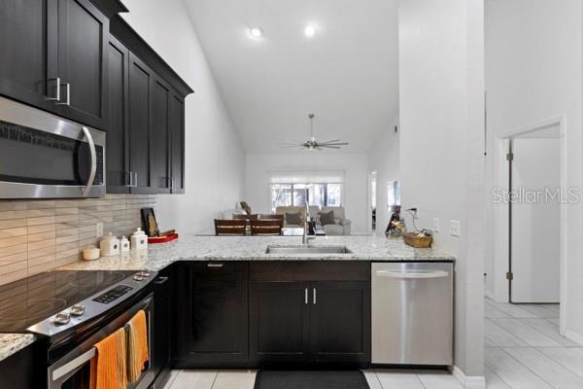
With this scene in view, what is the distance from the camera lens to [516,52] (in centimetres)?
398

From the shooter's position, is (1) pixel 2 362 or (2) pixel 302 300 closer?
(1) pixel 2 362

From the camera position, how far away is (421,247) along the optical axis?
2.81 meters

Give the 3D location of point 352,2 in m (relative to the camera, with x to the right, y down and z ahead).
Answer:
(0.92, -2.91, 5.02)

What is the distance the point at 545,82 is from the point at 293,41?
3805mm

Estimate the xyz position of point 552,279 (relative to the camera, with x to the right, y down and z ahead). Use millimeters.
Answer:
(3234, 1054, 4105)

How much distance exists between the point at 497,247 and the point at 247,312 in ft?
11.3

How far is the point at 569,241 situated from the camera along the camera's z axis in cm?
320

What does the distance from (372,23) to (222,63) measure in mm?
2777

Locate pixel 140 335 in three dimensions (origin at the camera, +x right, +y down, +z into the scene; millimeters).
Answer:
(-798, 742, 1750)

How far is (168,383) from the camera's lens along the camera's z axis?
2375 mm

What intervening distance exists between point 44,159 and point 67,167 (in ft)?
0.46

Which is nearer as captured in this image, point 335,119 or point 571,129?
point 571,129

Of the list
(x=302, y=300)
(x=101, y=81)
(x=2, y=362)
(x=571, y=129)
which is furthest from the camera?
(x=571, y=129)

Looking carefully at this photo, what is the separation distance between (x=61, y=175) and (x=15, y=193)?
0.87 ft

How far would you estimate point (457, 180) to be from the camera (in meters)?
2.46

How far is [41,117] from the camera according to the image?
4.47 ft

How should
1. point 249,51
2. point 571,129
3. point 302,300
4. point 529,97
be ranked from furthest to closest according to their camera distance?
1. point 249,51
2. point 529,97
3. point 571,129
4. point 302,300

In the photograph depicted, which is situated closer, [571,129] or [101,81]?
[101,81]

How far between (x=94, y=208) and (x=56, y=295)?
1055 millimetres

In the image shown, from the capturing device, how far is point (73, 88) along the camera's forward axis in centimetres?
158

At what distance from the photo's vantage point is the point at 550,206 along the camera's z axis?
4.09 meters

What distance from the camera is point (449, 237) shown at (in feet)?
8.43
